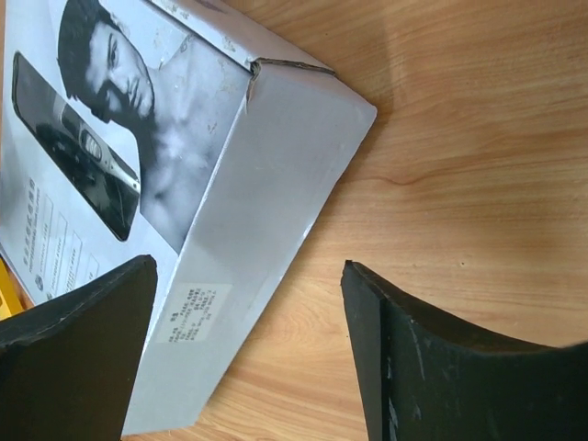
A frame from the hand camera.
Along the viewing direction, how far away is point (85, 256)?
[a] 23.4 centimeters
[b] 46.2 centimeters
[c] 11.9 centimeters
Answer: a
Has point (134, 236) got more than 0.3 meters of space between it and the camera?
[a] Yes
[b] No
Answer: b
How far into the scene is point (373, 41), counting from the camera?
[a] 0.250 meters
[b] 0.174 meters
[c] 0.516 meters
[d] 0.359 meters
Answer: b
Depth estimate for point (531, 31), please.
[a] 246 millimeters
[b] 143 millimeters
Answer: b
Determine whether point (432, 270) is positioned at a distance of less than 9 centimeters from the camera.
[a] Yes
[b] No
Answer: b
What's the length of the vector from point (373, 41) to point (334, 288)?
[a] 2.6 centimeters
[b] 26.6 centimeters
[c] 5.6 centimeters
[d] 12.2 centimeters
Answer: d
